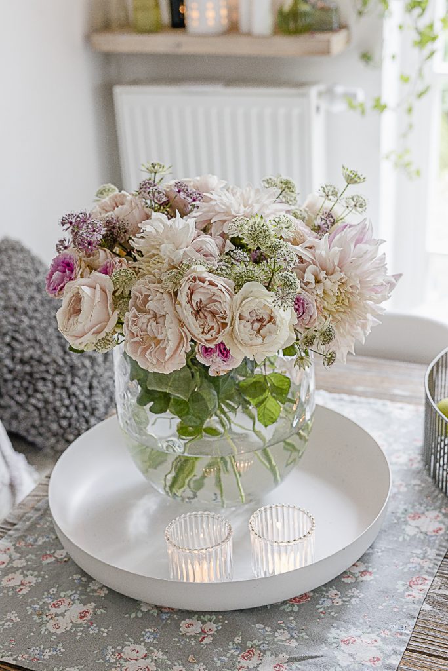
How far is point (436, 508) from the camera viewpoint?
1056 mm

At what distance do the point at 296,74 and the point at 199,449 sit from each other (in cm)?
171

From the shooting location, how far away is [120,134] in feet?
8.33

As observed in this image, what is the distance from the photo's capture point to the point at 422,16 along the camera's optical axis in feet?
7.20

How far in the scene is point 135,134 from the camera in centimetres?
252

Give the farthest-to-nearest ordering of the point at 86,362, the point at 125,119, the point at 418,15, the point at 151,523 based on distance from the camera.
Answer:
the point at 125,119, the point at 418,15, the point at 86,362, the point at 151,523

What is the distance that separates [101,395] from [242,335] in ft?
3.02

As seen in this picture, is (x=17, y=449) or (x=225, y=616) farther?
(x=17, y=449)

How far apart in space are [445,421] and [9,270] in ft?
3.51

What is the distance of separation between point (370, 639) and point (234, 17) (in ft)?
6.39

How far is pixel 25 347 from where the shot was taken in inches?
64.5

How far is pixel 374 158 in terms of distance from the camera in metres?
2.39

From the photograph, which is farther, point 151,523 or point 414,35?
point 414,35

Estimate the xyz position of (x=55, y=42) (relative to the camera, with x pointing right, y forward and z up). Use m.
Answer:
(-0.49, 2.31, 0.86)

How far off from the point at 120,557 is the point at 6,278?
888 millimetres

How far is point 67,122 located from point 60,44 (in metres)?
0.23

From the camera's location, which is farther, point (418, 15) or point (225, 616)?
point (418, 15)

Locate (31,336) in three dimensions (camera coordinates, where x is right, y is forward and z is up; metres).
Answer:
(-0.40, 1.65, 0.00)

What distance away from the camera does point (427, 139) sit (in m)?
2.46

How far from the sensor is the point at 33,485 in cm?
151

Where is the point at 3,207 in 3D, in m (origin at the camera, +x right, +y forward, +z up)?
(-0.62, 2.21, 0.36)

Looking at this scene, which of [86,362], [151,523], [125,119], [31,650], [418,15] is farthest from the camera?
[125,119]

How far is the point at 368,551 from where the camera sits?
992 mm
